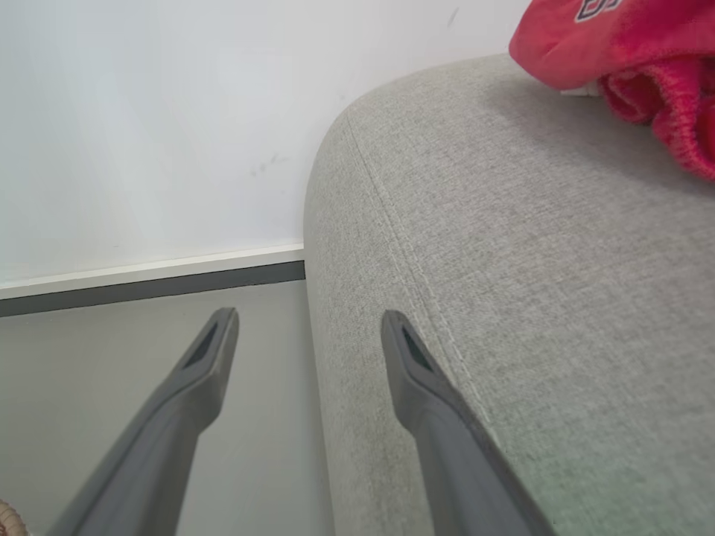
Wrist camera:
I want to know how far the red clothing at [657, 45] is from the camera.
12.2 cm.

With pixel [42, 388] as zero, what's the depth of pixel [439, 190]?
My estimate is -26.8 cm.

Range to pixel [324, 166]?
I'd say 27.0 cm.

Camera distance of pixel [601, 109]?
It's about 17.8 cm away.

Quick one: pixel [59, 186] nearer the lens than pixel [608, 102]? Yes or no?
no

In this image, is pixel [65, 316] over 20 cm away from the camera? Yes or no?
yes

